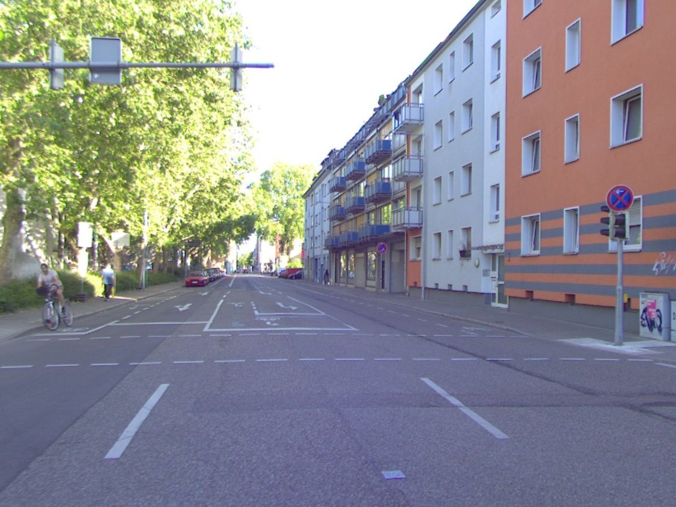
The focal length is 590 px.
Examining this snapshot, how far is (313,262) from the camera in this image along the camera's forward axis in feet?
256

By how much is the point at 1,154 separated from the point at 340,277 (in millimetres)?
37521

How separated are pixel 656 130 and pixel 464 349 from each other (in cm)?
769

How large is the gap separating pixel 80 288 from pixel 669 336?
897 inches

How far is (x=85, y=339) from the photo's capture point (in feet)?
42.4

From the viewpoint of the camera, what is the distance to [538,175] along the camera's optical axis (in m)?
20.2

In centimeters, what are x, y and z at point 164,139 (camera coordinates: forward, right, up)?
(3702, -1101, 692)

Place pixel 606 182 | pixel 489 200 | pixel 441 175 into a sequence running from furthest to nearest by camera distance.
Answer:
pixel 441 175 → pixel 489 200 → pixel 606 182

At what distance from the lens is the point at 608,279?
53.4 ft

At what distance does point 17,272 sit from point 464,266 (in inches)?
728

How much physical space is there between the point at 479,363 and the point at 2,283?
17.2m

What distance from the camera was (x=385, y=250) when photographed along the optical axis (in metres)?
34.5

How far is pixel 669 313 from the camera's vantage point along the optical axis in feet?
45.6

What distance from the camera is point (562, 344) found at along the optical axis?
42.2 feet

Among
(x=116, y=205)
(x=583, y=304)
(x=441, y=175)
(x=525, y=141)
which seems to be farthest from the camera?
(x=116, y=205)

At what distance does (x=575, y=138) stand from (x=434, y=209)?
1252 centimetres

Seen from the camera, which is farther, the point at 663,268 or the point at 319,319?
the point at 319,319

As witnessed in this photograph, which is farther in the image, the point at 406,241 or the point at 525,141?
the point at 406,241

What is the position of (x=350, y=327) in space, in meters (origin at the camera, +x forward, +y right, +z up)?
(15.69, 0.34, -1.90)

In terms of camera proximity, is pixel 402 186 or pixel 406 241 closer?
pixel 406 241

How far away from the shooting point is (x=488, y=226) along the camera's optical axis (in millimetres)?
24192

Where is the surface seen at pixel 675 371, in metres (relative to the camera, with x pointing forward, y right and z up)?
(9.42, 5.37, -1.81)

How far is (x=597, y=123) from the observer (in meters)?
16.9
